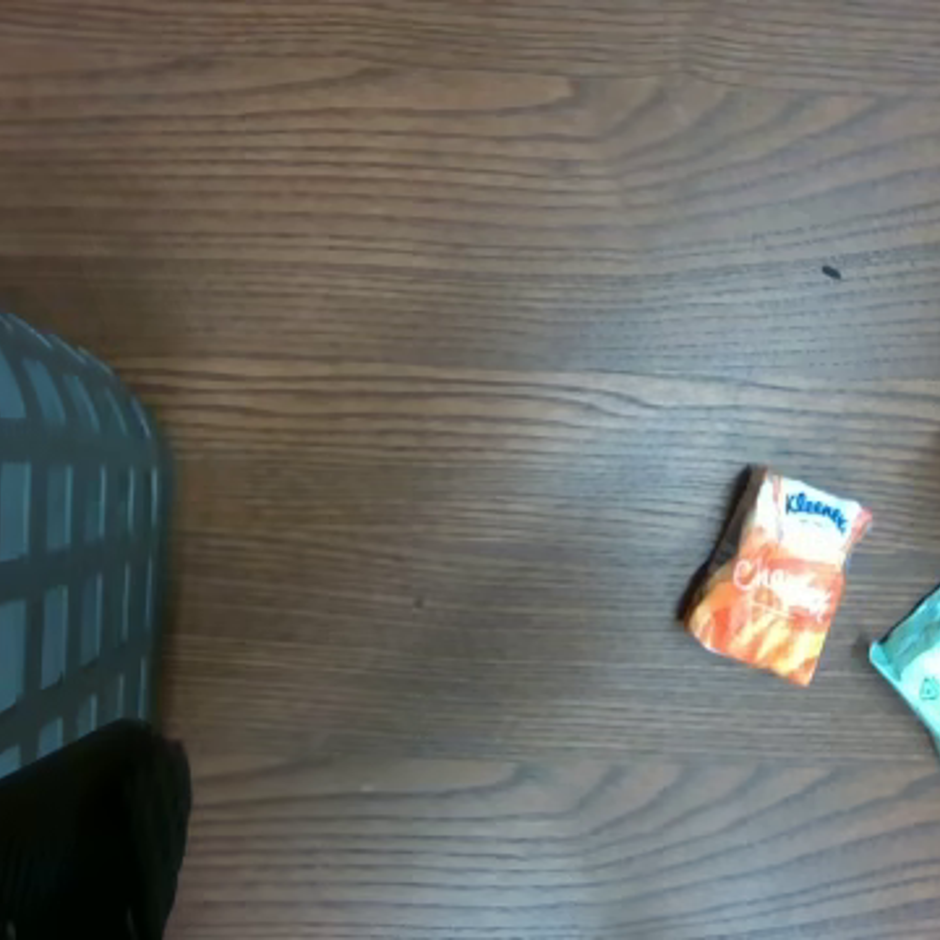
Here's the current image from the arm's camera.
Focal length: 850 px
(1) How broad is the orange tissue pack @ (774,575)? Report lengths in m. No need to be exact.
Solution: 0.05 m.
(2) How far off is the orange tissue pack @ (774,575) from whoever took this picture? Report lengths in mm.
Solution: 325 mm.
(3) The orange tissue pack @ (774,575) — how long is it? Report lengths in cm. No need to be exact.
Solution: 7 cm.
